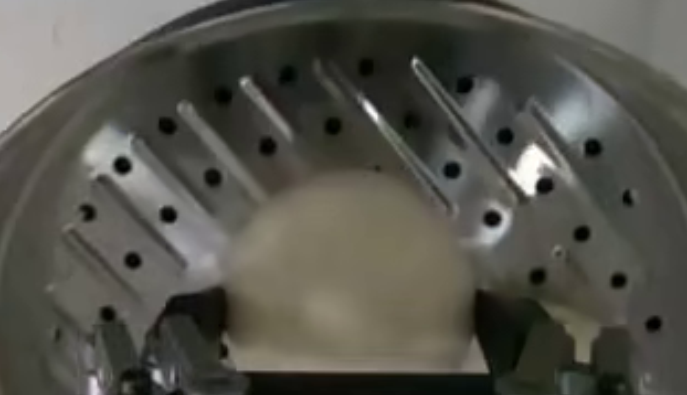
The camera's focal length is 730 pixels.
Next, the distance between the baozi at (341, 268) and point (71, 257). around 11.5 cm
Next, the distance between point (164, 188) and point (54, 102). around 8.8 cm
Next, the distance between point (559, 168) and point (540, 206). around 1.6 cm
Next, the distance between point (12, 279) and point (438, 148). around 16.9 cm
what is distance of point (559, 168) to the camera around 27.2 cm
